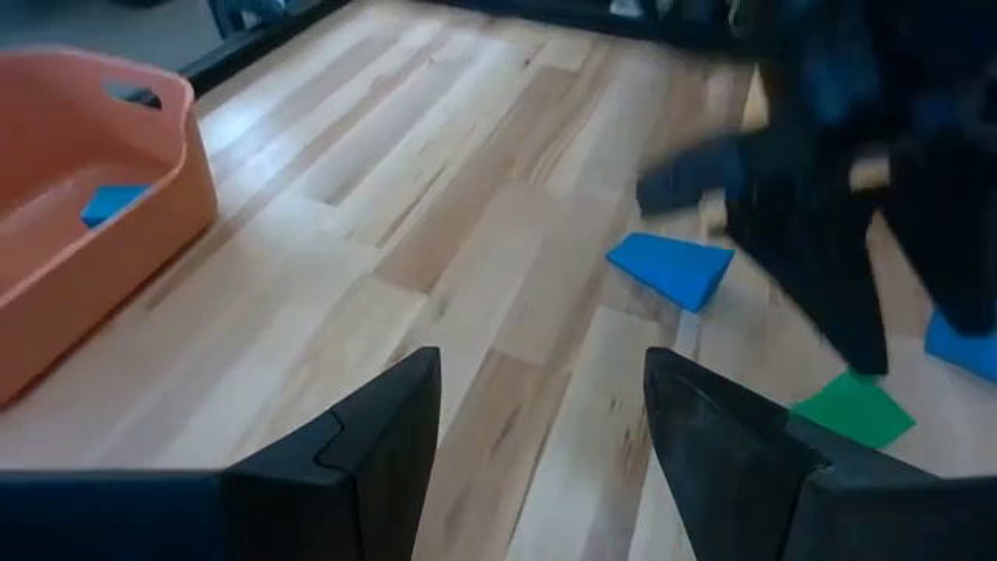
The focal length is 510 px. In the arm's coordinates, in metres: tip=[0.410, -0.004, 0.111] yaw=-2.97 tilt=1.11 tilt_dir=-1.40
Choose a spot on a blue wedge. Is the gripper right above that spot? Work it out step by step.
Blue wedge: pixel (673, 265)
Going straight down, the gripper lands at: (525, 545)
Offset right in the image ~ 0.082 m
Offset up in the image ~ 0.134 m
Image right, in the arm's axes = (cos(yaw), sin(yaw)) = (cos(-2.97), sin(-2.97)) = (-0.985, -0.171)
Image up, in the arm's axes = (-sin(yaw), cos(yaw)) = (0.171, -0.985)
Move = offset right * image right + offset up * image up = 0.082 * (-0.985, -0.171) + 0.134 * (0.171, -0.985) = (-0.058, -0.146) m
Goal = tip + move = (0.410, -0.004) + (-0.058, -0.146) = (0.352, -0.150) m
Length of the move = sqrt((-0.058)**2 + (-0.146)**2) = 0.157 m
Lined up (within 0.02 m)? 0.157 >= 0.02, so no
